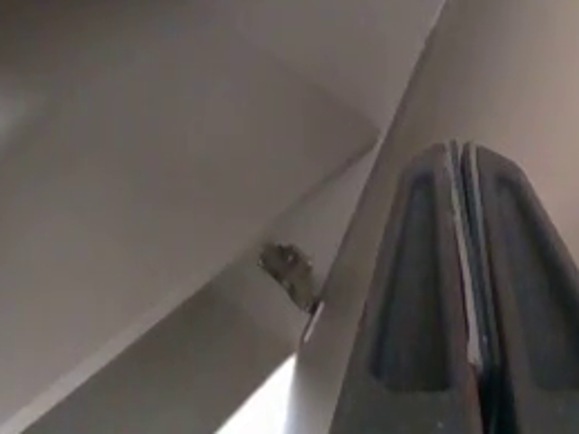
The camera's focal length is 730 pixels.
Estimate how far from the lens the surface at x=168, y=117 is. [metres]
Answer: About 0.466 m.
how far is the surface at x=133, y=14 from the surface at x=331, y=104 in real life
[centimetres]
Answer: About 15.5 cm.
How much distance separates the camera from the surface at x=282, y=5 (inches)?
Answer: About 19.6 in.
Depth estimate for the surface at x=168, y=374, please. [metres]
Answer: About 0.651 m.
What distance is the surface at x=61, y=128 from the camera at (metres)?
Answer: About 0.442 m.
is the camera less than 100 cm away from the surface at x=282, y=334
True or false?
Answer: True.
